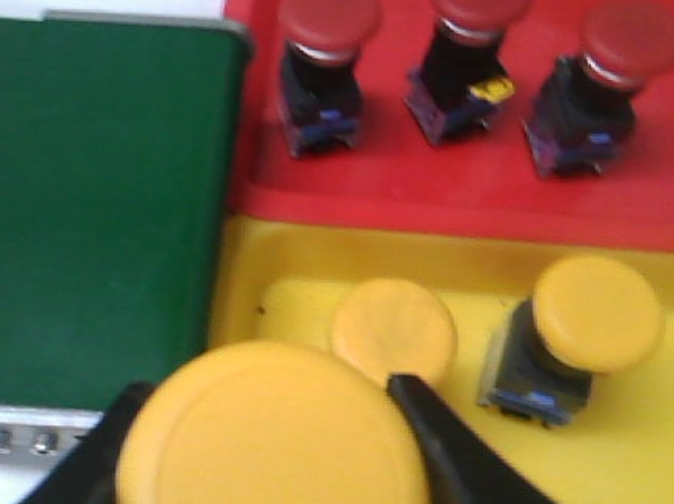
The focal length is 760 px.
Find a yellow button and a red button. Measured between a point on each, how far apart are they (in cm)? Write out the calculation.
Yellow button: at (273, 486), depth ≈ 8.5 cm
Red button: at (330, 14), depth ≈ 28.0 cm
Gap in the image plane ≈ 11.1 cm
Depth gap = 28.0 - 8.5 = 19.5 cm
Straight-line distance = √(gap in the image plane² + depth gap²) = √(11.1² + 19.5²) = 22.4 cm
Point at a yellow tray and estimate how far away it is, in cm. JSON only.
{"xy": [656, 464], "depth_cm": 28.1}
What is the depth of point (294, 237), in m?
0.29
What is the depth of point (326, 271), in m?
0.31
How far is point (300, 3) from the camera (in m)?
0.28
